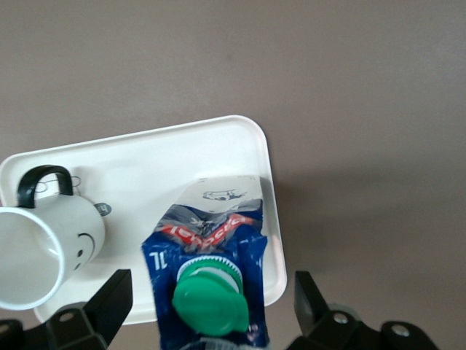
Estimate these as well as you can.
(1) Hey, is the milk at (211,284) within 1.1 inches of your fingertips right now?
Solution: nope
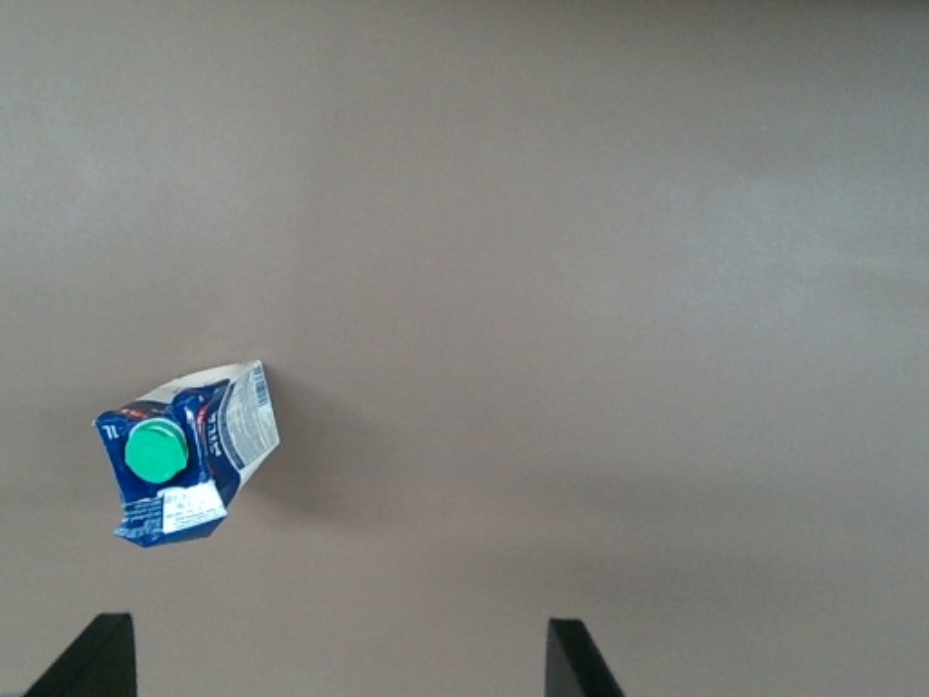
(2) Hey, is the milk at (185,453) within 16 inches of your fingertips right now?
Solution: yep
